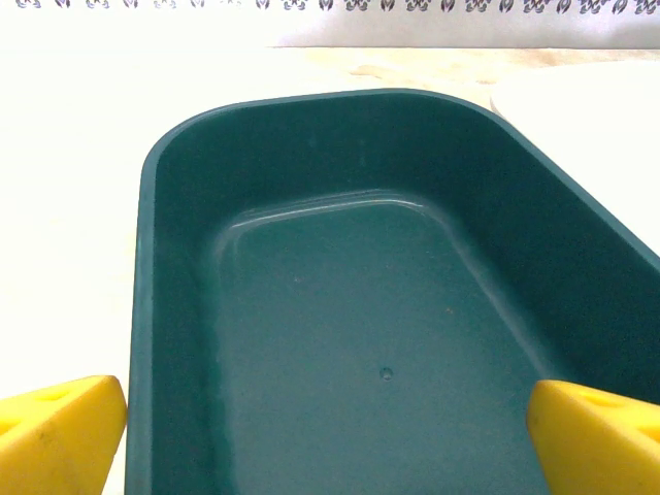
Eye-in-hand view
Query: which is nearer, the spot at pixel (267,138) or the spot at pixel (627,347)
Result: the spot at pixel (627,347)
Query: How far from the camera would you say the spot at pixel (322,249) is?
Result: 216 mm
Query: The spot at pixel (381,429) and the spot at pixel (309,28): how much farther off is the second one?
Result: 243 mm
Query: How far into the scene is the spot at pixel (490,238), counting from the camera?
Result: 205 mm
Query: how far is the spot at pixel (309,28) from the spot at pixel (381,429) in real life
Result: 378 mm
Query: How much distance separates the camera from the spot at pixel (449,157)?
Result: 217 mm
